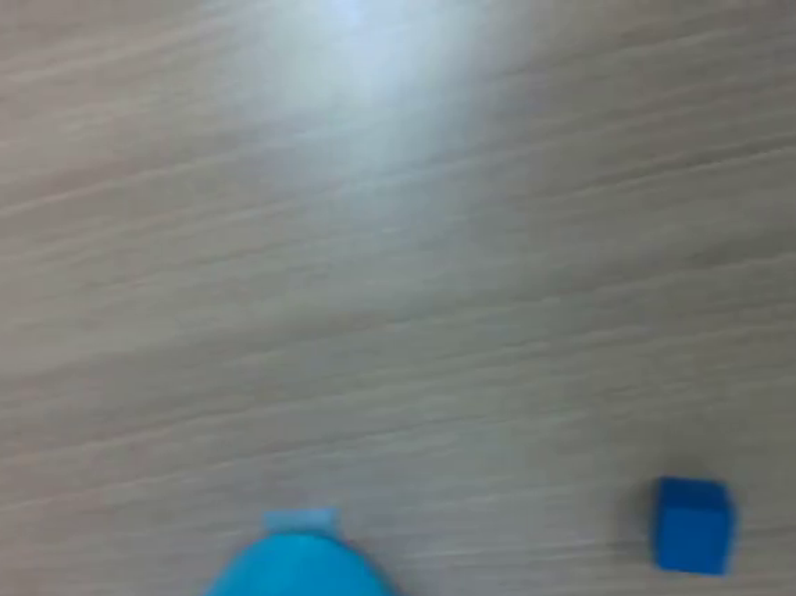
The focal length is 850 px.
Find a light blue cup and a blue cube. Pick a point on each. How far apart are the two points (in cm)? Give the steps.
Light blue cup: at (292, 575), depth ≈ 32.4 cm
Blue cube: at (696, 517), depth ≈ 30.7 cm
Offset in the image plane ≈ 15.0 cm
Depth offset = 32.4 - 30.7 = 1.7 cm
Straight-line distance = √(offset in the image plane² + depth offset²) = √(15.0² + 1.7²) = 15.1 cm
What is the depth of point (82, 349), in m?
0.365
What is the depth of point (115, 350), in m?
0.362
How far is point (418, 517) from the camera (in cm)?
35.6
